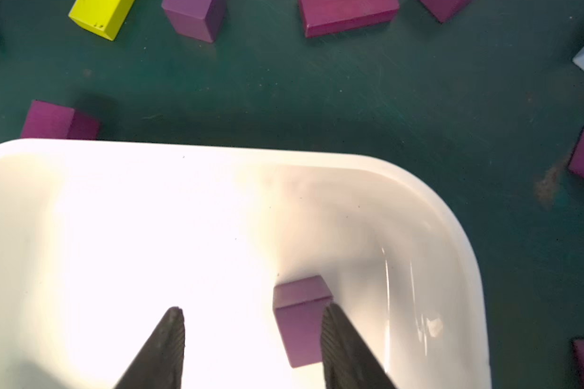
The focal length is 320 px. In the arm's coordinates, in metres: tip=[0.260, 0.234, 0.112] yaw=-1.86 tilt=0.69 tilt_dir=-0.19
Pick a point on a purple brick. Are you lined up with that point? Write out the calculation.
Purple brick: at (300, 321)
Spot straight below the gripper: (260, 279)
Gap right in the image ≈ 0.021 m
Gap up in the image ≈ -0.015 m
Image right, in the arm's axes = (cos(yaw), sin(yaw)) = (cos(-1.86), sin(-1.86)) = (-0.285, -0.958)
Image up, in the arm's axes = (-sin(yaw), cos(yaw)) = (0.958, -0.285)
Move = gap right × image right + gap up × image up = 0.021 × (-0.285, -0.958) + (-0.015) × (0.958, -0.285) = (-0.020, -0.016) m
Target = tip + move = (0.260, 0.234) + (-0.020, -0.016) = (0.240, 0.218) m
Length of the move = √((-0.020)² + (-0.016)²) = 0.026 m
Lined up (within 0.02 m)? 0.026 ≥ 0.02, so no
